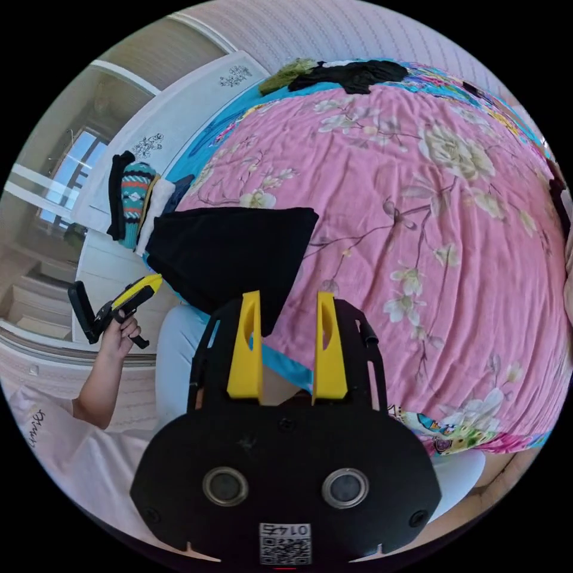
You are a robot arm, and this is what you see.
depth reading for the point at (390, 342) ... 17 cm.
Euclidean distance the point at (390, 342) to the point at (327, 283) ... 11 cm.
depth to the point at (251, 387) ... 6 cm.
